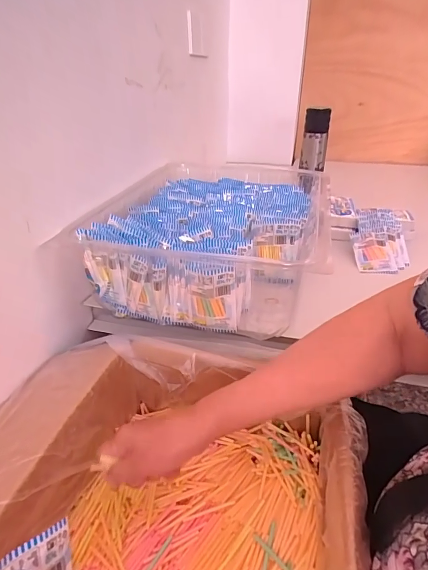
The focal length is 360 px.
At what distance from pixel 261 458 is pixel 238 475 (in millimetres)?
34

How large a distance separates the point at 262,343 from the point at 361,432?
15.8 centimetres

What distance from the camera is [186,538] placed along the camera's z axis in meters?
0.384

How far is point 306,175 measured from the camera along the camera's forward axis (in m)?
0.733

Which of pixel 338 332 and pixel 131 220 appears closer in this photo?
pixel 338 332

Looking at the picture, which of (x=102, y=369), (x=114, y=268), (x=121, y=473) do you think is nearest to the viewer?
(x=121, y=473)

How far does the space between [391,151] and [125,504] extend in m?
1.472

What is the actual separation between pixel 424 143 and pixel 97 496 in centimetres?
153.5

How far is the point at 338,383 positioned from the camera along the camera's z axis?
1.081 ft

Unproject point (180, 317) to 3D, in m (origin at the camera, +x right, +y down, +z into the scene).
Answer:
(-0.046, 0.045, 0.498)

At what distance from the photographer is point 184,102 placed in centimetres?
110.4

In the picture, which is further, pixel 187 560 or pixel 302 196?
pixel 302 196

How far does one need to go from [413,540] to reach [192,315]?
1.055 feet

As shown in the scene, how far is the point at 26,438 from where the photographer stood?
1.136ft

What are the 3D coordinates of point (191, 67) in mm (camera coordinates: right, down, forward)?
(-60, -584, 964)

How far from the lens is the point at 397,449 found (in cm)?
72.1

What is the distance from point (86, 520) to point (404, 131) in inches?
60.55

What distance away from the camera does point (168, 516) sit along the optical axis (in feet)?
1.319

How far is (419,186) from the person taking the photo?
1.385m

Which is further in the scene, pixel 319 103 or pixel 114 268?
pixel 319 103

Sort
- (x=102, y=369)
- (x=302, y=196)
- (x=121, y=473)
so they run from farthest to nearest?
(x=302, y=196)
(x=102, y=369)
(x=121, y=473)

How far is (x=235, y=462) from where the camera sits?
0.445 m

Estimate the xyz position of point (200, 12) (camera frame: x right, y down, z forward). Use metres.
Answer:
(-0.025, -0.512, 0.676)
